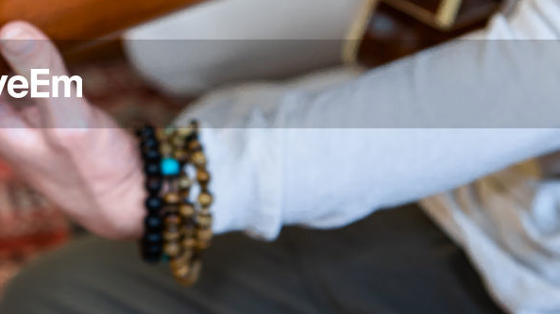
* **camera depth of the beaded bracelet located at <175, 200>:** 26.0 inches.
